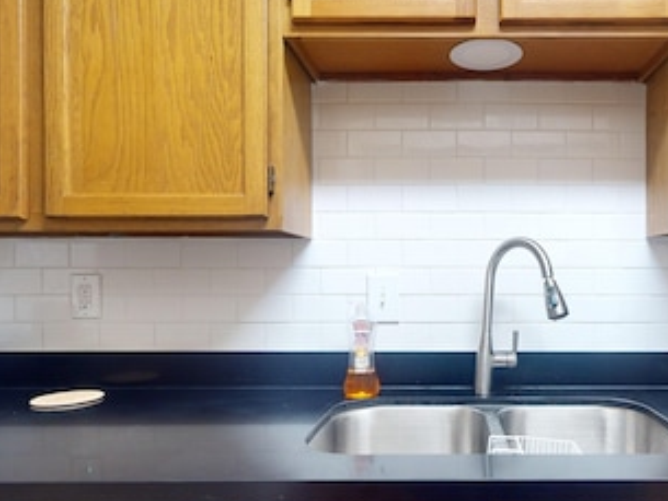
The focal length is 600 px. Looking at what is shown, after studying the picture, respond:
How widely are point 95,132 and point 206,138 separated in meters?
0.22

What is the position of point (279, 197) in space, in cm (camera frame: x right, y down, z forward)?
(-10, -11, 131)

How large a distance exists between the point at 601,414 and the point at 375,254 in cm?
70

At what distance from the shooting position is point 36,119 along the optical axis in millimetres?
1392

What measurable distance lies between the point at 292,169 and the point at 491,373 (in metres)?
0.69

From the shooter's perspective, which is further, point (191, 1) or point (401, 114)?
point (401, 114)

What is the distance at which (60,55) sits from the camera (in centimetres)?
136

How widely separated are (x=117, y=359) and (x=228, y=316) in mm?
301

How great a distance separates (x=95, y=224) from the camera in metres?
1.37

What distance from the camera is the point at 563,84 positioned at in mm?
1505

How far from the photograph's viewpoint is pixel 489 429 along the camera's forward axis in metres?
1.31

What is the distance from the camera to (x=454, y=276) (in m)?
1.53

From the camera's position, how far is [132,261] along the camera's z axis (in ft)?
5.54

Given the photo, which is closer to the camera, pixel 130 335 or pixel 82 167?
pixel 82 167

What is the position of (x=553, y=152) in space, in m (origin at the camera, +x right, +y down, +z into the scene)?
(0.58, -0.26, 1.50)

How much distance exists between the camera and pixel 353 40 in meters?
1.32

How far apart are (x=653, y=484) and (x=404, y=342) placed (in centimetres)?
82

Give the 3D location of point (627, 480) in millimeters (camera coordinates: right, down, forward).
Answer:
(429, 337, 798)

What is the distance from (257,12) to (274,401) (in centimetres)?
86

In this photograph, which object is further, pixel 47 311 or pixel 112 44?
pixel 47 311

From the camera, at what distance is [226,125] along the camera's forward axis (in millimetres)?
1307
